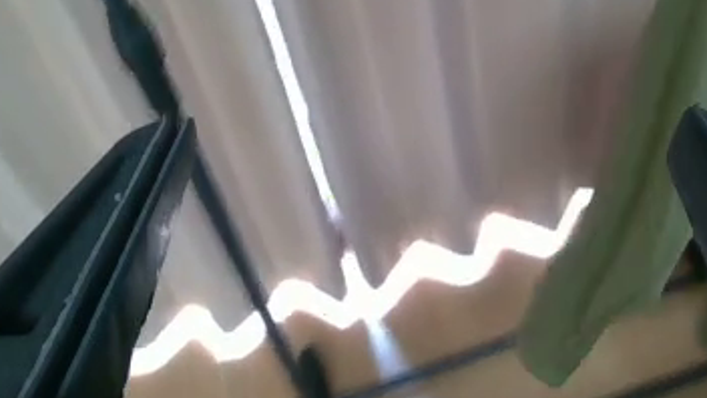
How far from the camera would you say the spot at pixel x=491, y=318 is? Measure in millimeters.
1189 mm
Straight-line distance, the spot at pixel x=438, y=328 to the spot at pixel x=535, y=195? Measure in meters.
0.299 m
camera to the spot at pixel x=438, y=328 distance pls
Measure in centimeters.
119.6 cm
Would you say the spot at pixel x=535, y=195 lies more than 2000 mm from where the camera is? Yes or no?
no
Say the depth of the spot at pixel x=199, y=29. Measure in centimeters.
73.9 cm
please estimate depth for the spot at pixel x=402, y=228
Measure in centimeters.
107.1 cm
